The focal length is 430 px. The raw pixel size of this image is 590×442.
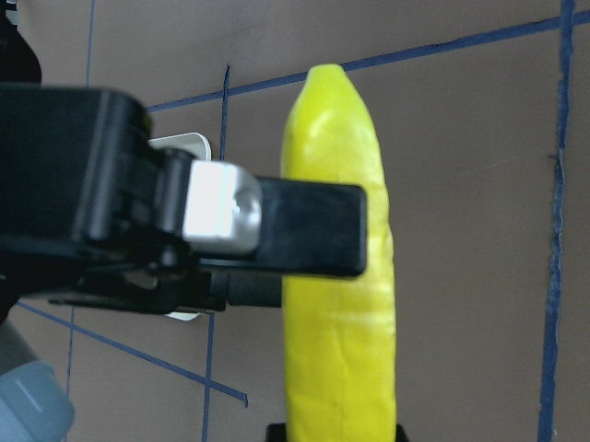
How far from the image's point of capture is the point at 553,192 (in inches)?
13.37

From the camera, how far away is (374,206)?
0.121 metres

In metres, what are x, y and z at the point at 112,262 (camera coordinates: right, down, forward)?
(-0.040, 0.009, 0.093)

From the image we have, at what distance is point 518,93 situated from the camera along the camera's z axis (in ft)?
1.177

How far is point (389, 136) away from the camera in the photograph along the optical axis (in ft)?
1.412

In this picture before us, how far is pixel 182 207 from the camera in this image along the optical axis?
95mm

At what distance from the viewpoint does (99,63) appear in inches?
31.97

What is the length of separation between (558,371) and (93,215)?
14.52 inches

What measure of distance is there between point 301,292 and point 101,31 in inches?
34.20

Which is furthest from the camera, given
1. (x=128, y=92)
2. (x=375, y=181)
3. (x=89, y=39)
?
(x=89, y=39)

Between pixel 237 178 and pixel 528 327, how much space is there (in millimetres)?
335

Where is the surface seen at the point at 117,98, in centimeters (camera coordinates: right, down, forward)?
(-3.7, -2.5, 8.8)

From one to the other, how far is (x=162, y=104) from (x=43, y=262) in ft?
2.066

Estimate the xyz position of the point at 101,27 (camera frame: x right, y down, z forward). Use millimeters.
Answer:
(-370, -368, 811)

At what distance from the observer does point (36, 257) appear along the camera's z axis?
9.0 centimetres

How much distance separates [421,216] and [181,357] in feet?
1.346

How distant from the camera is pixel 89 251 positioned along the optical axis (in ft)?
0.279

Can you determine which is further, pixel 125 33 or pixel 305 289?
pixel 125 33

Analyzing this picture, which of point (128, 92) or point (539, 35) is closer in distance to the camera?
point (539, 35)

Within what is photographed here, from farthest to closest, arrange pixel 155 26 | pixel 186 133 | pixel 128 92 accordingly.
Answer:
1. pixel 128 92
2. pixel 155 26
3. pixel 186 133

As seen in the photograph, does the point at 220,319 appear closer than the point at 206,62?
Yes

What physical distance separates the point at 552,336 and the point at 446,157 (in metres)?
0.174

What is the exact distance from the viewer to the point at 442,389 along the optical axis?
1.270 ft
